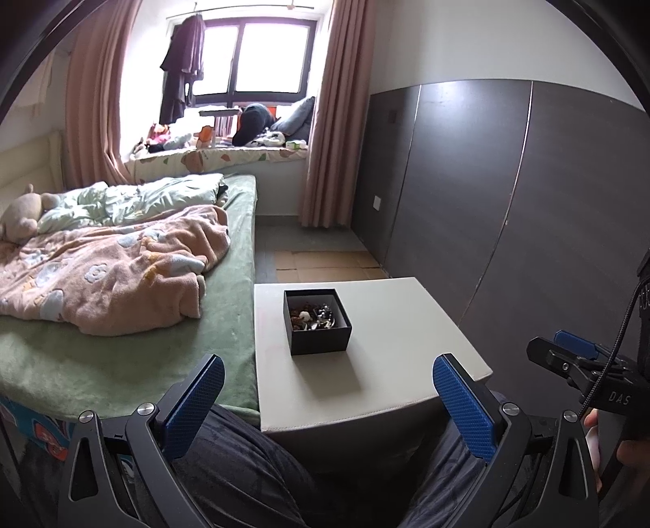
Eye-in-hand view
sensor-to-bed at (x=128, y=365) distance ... 319 mm.
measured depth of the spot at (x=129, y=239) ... 513 mm.
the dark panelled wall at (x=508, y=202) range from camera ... 646 mm.
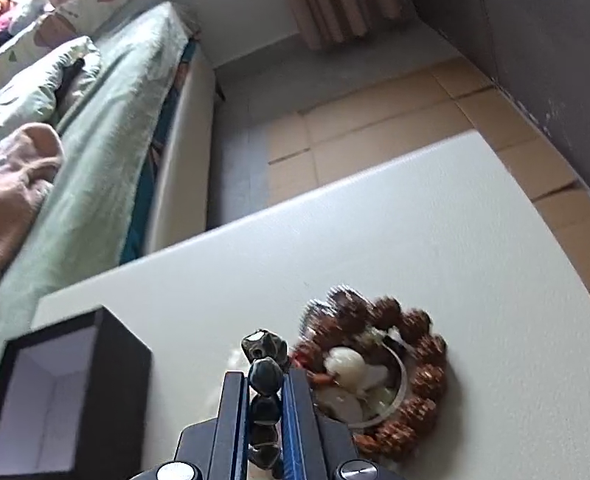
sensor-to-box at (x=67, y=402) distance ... 292 mm.
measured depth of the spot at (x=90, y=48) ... 1082 mm.
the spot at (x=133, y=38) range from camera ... 1142 mm.
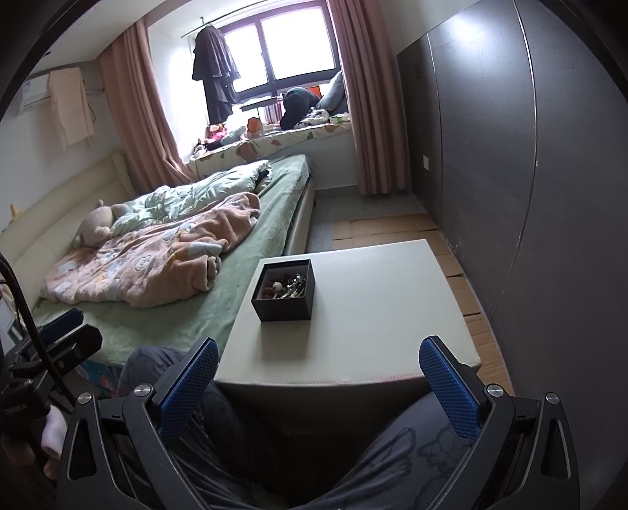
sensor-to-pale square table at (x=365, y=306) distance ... 436 mm.
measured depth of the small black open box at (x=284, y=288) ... 478 mm.
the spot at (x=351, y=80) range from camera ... 1265 mm.
